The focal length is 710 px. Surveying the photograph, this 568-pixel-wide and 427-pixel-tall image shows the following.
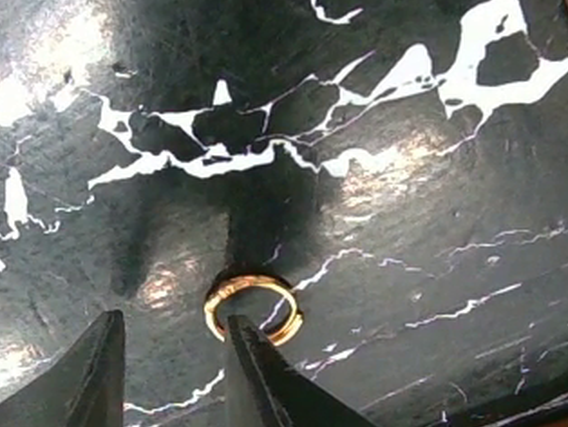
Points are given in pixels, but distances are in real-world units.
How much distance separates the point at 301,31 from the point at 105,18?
0.03 m

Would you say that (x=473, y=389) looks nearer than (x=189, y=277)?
No

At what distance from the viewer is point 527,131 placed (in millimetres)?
139

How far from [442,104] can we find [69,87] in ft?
0.23

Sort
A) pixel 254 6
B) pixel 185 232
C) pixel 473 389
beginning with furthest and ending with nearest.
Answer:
pixel 473 389
pixel 185 232
pixel 254 6

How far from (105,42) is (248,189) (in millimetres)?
40

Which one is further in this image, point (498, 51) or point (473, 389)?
point (473, 389)

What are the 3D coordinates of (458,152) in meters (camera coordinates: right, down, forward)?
(0.032, -0.011, 0.140)

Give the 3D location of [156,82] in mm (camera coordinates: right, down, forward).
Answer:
(-24, -24, 129)

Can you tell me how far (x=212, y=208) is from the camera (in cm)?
14.3

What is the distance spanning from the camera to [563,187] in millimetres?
145

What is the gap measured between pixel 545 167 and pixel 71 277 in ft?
0.32

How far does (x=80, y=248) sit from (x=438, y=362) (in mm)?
85

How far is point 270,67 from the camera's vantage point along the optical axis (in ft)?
0.42

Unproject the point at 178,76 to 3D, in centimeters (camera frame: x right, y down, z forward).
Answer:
(-2.0, -2.5, 12.9)

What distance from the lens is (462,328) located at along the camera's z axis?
0.16m

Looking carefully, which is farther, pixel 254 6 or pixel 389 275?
pixel 389 275

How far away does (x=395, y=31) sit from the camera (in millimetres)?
128

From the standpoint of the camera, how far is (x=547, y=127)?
139 mm

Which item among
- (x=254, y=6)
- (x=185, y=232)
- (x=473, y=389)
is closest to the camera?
(x=254, y=6)

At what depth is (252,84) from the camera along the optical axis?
0.429ft

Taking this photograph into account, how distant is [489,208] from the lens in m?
0.15

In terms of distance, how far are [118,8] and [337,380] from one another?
0.10 m
